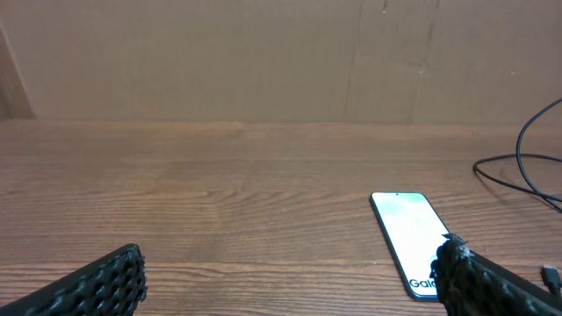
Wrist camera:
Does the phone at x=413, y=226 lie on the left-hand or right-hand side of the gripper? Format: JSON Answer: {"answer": "right"}
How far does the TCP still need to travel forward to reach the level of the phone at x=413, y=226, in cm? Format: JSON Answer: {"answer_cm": 19.9}
